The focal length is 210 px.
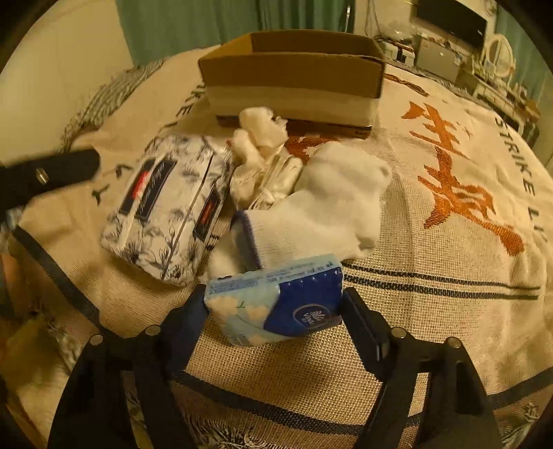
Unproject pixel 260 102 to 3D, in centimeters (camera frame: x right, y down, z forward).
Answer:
(-1.9, -15.1, 21.6)

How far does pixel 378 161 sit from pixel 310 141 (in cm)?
11.1

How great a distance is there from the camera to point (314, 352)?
0.120 meters

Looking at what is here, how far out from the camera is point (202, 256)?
0.515 ft

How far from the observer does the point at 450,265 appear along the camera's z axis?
0.409 feet

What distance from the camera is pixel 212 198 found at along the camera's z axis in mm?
148

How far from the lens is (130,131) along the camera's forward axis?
28.4 centimetres

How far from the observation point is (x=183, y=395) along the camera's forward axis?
4.61 inches

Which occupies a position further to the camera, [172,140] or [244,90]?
[244,90]

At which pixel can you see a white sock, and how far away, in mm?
[321,204], 132 mm

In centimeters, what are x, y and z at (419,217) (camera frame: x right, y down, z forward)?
(12.2, -1.2, 15.1)

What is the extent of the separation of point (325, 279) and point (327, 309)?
2.0 cm

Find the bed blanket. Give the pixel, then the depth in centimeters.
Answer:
[449, 241], 13.4 centimeters

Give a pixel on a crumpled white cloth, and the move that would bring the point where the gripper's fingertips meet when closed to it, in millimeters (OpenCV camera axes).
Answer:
(262, 127), offset (-12, -119, 26)

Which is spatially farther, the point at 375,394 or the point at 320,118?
the point at 320,118

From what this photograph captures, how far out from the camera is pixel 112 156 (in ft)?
0.847

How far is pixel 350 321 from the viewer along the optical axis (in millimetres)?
91

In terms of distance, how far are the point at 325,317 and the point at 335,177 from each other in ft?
0.287

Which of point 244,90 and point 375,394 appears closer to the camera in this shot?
point 375,394

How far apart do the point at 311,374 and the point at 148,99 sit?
49.0cm
